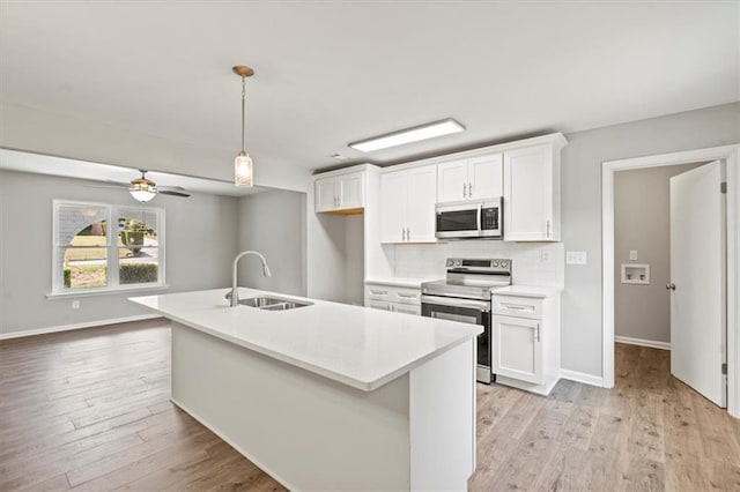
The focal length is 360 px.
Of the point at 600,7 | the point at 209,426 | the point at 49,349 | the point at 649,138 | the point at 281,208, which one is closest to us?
the point at 600,7

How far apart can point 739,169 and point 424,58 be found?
8.45 ft

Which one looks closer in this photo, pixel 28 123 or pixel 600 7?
pixel 600 7

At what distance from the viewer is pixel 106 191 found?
19.6 feet

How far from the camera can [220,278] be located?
7.43 metres

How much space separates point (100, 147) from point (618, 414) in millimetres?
4845

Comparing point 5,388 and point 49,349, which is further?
point 49,349

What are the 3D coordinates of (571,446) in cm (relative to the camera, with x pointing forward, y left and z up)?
(232, -131, -131)

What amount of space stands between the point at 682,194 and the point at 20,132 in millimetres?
5709

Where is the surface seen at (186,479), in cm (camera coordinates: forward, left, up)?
(203, 104, -133)

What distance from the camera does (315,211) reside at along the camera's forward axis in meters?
5.05

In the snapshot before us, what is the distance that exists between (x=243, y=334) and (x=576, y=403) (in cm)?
275

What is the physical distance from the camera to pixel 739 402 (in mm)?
2639

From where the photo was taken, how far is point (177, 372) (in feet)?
9.61

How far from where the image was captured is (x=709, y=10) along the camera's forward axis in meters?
1.71

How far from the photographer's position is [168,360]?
4.12 meters

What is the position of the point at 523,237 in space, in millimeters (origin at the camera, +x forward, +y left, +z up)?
(3441, -1481, 84)

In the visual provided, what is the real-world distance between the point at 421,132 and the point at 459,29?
1.47 meters

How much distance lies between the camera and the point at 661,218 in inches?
172

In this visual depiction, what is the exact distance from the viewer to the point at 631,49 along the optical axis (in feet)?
6.63

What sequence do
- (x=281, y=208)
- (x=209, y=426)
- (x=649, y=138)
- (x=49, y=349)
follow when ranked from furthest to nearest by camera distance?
(x=281, y=208) > (x=49, y=349) > (x=649, y=138) > (x=209, y=426)

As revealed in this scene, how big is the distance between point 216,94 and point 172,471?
250 centimetres

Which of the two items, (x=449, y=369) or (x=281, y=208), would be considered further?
(x=281, y=208)
